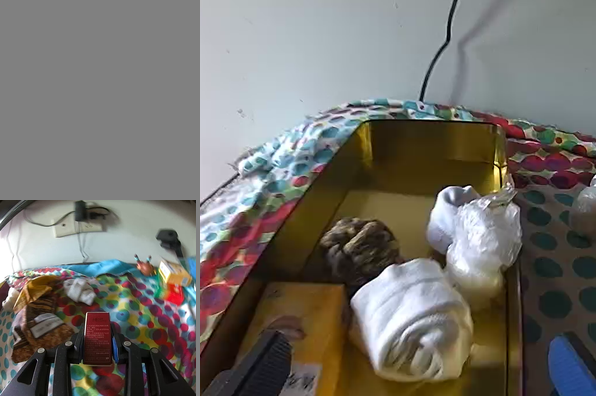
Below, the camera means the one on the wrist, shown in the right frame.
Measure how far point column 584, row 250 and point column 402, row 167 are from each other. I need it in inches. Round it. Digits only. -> 8
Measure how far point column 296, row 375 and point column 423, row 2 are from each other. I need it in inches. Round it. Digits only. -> 19
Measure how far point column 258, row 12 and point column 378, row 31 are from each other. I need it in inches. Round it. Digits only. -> 10
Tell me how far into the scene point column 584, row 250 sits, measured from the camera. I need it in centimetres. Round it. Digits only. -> 27
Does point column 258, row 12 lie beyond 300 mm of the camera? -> yes
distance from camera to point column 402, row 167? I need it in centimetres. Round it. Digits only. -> 40
